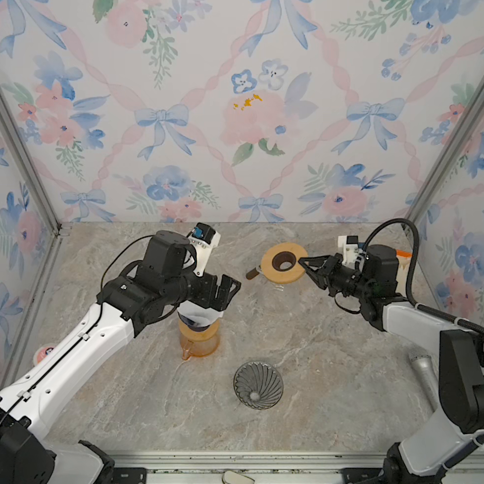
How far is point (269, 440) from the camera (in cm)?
81.6
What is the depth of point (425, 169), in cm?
110.8
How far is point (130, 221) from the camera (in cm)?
123.7
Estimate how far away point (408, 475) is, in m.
0.64
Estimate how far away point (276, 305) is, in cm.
104.7
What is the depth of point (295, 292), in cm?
105.6
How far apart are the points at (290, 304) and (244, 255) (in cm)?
21.8
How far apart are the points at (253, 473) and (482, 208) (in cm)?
85.0
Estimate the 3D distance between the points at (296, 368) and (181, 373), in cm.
28.6
